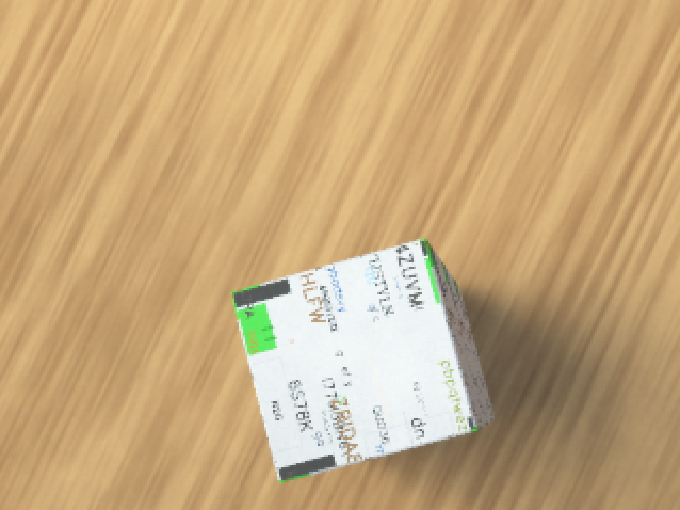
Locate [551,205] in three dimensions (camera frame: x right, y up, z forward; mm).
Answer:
(108, 25, 644)

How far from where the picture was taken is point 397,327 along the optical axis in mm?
447

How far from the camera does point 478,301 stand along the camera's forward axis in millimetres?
644

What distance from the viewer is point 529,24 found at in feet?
2.15

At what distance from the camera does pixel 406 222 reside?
2.147 ft

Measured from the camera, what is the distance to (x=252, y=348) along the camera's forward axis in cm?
45.4

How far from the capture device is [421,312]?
0.45 meters

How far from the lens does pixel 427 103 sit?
0.66m

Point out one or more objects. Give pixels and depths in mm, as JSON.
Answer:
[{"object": "box", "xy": [361, 359], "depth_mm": 448}]

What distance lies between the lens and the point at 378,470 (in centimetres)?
64.2

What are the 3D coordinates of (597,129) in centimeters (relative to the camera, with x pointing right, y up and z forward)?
(13.3, 6.5, 64.4)
